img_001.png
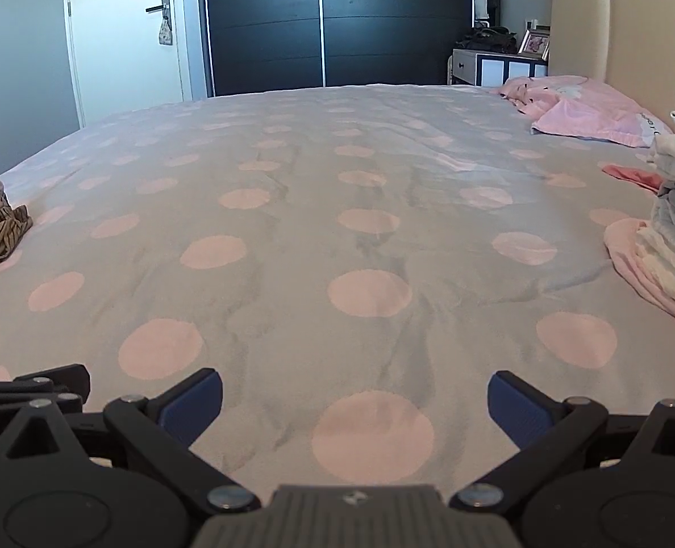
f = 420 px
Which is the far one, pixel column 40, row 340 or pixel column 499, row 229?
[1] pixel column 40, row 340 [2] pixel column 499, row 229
[2]

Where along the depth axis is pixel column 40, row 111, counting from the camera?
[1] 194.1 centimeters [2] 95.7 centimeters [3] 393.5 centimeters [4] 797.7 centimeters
[1]

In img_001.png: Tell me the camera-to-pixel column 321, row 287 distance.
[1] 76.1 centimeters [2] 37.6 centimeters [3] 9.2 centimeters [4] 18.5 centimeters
[2]

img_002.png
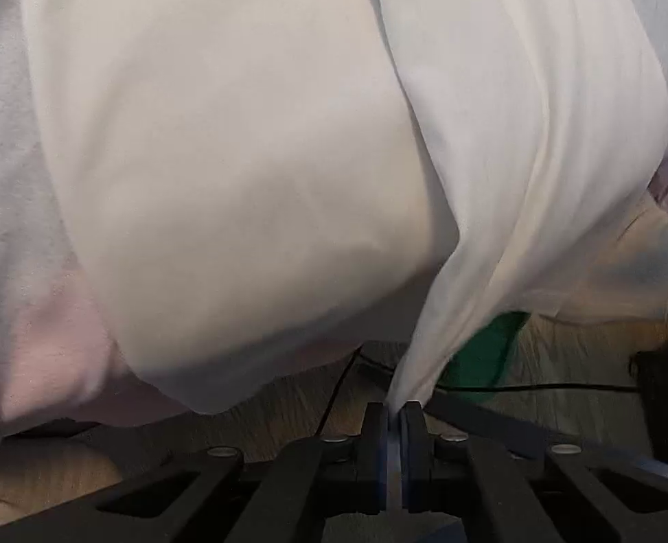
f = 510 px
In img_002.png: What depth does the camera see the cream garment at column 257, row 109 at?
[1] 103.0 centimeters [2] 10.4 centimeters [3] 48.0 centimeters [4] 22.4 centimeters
[2]

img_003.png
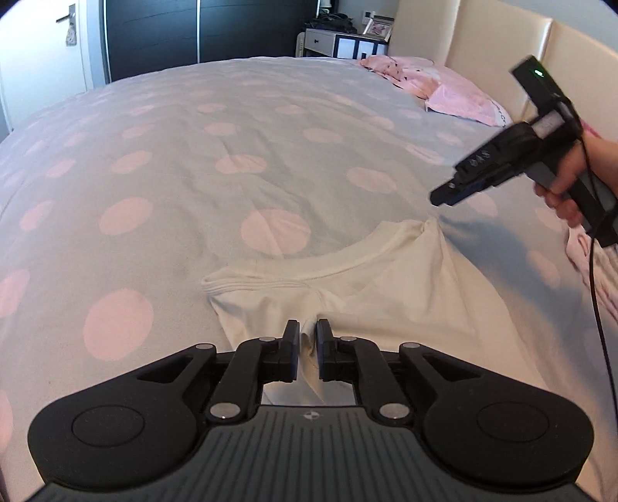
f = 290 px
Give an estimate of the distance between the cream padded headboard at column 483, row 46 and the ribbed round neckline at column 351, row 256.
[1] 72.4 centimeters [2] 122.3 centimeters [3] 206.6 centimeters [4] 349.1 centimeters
[2]

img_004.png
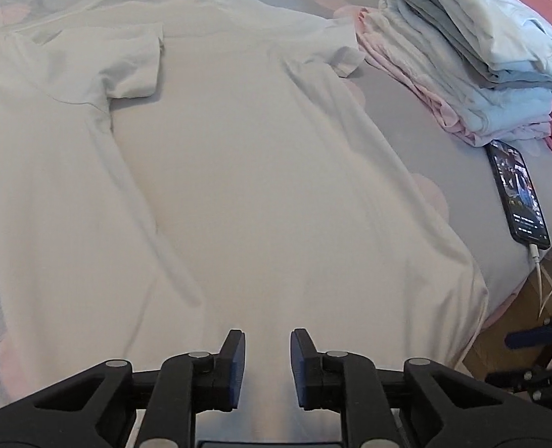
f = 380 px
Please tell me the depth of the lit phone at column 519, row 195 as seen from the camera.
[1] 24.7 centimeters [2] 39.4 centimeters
[2]

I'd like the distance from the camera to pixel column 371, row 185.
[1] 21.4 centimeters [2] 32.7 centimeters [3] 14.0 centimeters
[2]

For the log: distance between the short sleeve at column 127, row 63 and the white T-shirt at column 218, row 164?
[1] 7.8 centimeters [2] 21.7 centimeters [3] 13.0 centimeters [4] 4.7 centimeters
[3]

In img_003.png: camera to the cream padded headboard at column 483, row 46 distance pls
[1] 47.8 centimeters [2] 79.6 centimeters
[2]

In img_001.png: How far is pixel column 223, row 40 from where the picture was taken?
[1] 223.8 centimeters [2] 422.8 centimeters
[1]

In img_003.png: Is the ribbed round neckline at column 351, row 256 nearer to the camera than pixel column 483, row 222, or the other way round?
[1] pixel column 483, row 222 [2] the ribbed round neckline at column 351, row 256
[2]

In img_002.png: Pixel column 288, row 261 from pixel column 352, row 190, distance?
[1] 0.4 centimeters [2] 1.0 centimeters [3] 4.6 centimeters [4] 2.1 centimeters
[4]

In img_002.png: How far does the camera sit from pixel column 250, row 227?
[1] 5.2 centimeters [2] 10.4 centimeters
[2]

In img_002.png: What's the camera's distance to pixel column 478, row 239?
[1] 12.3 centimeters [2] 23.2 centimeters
[1]

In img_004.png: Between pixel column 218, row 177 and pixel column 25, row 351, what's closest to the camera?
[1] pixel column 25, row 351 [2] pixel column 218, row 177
[1]

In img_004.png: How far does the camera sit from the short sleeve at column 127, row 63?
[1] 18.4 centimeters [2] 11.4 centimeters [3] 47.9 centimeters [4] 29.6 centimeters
[4]

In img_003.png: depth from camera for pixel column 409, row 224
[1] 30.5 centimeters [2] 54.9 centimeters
[1]

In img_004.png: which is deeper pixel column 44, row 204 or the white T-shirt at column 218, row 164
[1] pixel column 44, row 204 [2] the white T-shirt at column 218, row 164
[2]

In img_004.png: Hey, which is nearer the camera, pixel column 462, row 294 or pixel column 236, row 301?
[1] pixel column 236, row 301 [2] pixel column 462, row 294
[1]

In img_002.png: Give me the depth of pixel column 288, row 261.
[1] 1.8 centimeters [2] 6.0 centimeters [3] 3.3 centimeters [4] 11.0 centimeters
[4]

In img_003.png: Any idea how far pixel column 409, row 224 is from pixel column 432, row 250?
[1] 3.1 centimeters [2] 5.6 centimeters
[2]

